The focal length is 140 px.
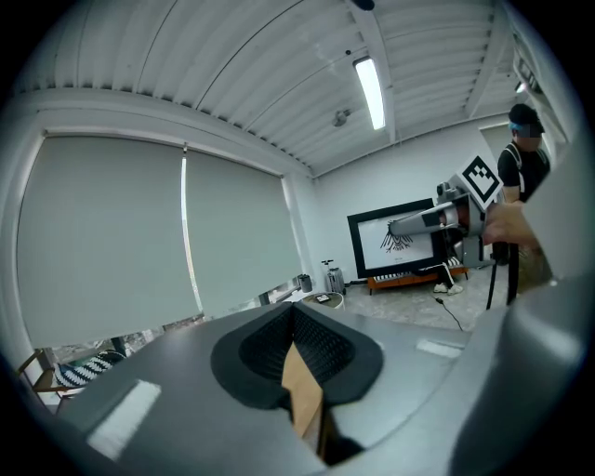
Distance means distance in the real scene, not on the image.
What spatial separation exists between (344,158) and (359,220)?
3.164 m

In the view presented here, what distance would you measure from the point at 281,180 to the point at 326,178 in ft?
3.862

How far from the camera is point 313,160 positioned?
2.860 m

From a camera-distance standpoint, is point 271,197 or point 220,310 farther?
point 271,197

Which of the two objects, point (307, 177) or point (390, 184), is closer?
point (390, 184)

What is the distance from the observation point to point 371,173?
259.7 centimetres

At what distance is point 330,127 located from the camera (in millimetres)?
1948

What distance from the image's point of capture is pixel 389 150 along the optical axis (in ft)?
7.657

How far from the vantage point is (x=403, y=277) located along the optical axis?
1.884 meters

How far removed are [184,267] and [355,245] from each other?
144.7 centimetres

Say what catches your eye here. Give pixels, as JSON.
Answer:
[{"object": "ceiling light", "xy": [369, 92]}]

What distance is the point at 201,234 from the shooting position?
4.205 feet

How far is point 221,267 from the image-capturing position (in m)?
1.381

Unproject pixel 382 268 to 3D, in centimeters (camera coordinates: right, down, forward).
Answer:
(14.2, 5.4, 20.6)

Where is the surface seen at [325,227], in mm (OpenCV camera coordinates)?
(699, -193, 3222)

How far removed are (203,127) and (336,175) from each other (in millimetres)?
2700

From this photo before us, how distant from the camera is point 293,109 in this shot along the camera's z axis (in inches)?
58.74
